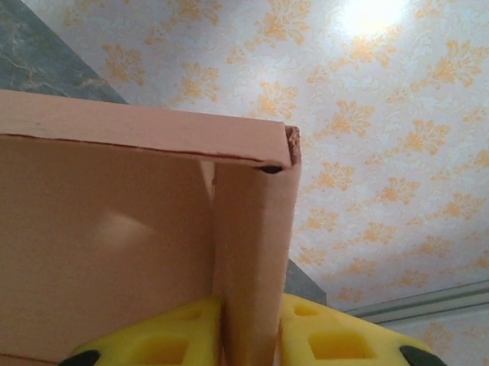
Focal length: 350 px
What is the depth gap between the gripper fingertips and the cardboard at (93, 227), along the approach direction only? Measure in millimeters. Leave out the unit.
39
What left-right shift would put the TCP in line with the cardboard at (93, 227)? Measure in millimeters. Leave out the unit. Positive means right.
-56
